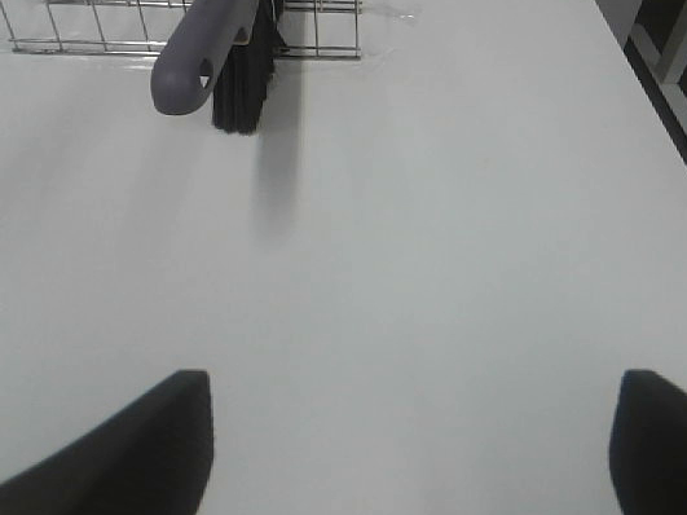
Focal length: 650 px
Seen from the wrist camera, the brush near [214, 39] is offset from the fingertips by 10.8 centimeters left.
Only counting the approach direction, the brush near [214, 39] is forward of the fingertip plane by 29.0 centimeters.
